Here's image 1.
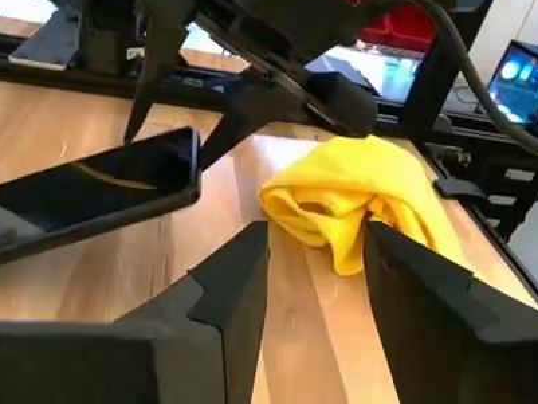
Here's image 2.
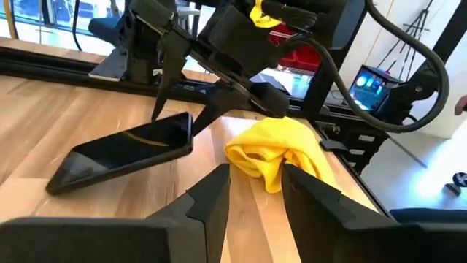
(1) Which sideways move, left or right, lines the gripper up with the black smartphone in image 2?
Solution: left
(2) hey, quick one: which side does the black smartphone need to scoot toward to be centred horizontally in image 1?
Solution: right
